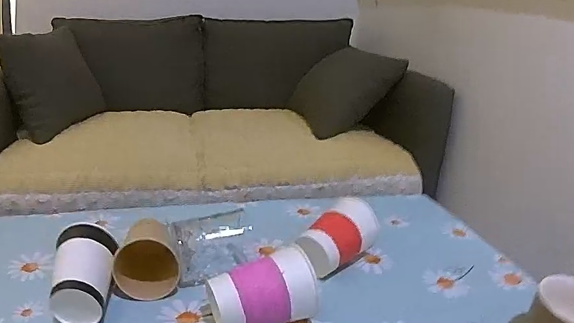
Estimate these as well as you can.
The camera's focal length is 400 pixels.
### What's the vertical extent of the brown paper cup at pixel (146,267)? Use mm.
68 mm

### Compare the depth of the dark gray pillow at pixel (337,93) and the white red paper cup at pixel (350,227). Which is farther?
the dark gray pillow

